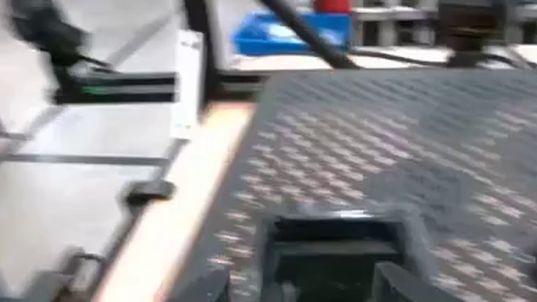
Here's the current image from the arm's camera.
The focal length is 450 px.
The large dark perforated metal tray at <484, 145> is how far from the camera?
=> 25.3 centimetres
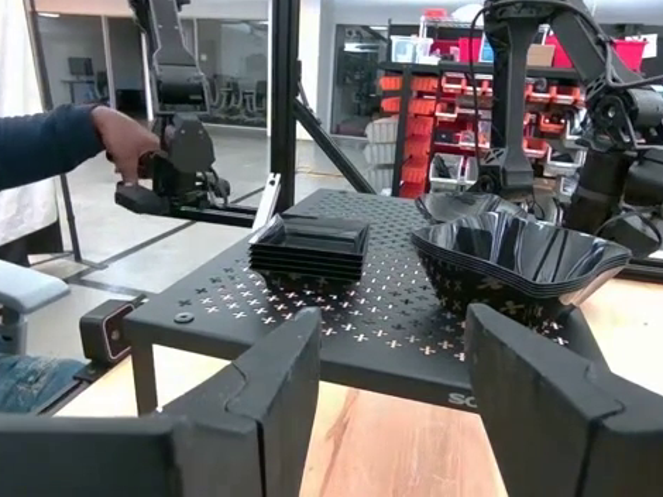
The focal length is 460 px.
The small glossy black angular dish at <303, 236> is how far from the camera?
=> 25.9 centimetres
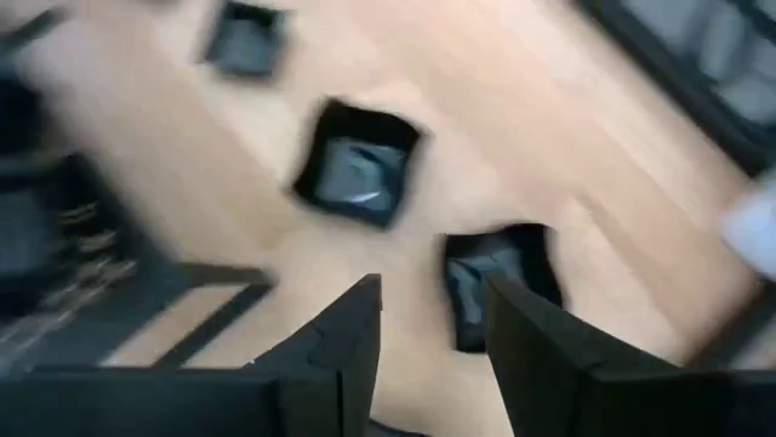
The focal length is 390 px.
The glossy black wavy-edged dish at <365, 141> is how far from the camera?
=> 32.0 centimetres
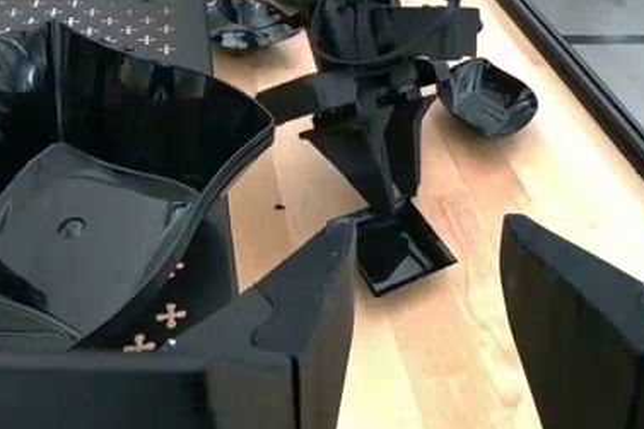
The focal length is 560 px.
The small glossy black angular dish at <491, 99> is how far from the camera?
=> 48.6 centimetres
